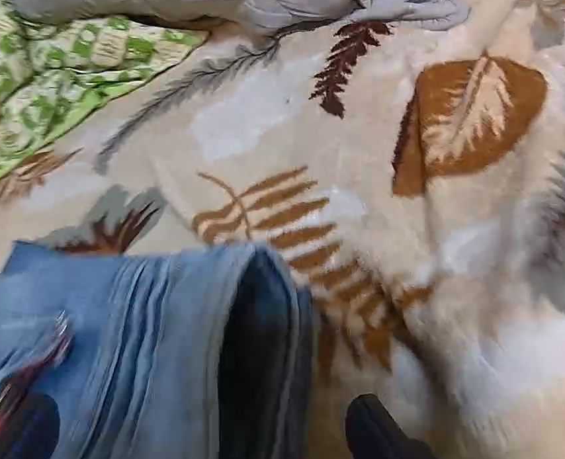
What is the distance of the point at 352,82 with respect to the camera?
11.70 inches

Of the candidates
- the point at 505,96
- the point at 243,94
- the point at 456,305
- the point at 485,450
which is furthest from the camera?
the point at 243,94

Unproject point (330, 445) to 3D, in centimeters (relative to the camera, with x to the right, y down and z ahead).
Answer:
(2.5, 9.4, 16.1)

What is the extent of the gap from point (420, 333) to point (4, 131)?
1.639 feet

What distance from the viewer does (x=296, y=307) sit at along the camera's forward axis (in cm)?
17.8

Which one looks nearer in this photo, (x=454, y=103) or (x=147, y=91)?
(x=454, y=103)

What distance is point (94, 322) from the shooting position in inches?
6.61

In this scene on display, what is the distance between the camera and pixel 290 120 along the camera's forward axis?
0.967ft

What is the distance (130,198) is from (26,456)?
25.6 cm

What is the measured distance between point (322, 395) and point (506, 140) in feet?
0.609

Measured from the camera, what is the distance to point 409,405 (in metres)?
0.161

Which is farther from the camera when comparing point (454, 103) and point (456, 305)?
point (454, 103)

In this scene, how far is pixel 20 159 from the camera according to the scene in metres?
0.414

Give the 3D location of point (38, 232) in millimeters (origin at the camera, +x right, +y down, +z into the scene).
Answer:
(-223, -2, 326)

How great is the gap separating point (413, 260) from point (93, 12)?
450 mm

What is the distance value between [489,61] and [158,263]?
0.275 meters

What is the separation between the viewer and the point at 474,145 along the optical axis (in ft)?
0.752

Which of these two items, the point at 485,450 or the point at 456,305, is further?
the point at 456,305

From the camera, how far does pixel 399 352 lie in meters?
0.174

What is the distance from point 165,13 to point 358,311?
37.4 cm

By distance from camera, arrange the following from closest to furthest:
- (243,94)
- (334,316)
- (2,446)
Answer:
(2,446)
(334,316)
(243,94)

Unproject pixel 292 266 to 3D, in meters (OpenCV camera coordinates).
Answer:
(0.005, 0.021, 0.226)

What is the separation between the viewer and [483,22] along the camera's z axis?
0.964 feet
